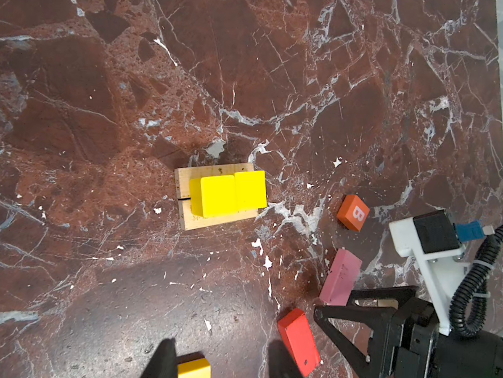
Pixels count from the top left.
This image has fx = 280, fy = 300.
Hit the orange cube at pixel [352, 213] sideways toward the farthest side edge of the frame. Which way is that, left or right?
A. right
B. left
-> B
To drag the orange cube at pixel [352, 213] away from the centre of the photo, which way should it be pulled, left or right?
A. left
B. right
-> B
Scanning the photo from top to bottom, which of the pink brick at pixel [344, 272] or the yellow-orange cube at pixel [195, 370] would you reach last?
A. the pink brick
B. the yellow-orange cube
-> B
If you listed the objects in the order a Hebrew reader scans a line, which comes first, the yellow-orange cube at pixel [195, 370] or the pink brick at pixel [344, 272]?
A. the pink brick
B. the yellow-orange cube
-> A
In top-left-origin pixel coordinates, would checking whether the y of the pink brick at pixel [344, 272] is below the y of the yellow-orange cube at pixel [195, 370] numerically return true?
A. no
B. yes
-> B
